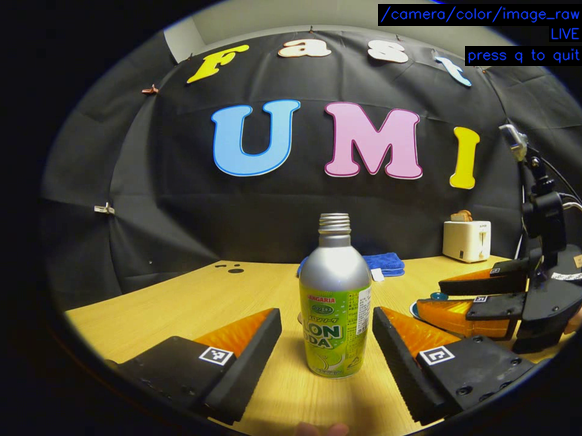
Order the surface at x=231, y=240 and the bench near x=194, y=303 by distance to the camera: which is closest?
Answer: bench near x=194, y=303
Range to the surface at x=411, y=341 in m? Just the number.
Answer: 0.070
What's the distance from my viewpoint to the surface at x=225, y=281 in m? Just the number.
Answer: 0.488
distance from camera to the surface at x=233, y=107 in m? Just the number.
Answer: 0.615
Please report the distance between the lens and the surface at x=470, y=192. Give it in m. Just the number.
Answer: 0.524
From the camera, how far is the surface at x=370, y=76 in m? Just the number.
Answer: 0.540
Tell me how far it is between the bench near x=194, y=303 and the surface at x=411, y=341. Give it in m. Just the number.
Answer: 0.404
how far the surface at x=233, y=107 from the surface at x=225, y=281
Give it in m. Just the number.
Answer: 0.684
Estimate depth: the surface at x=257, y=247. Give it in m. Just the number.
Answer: 0.652
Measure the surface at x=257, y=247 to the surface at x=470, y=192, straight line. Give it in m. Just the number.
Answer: 0.869
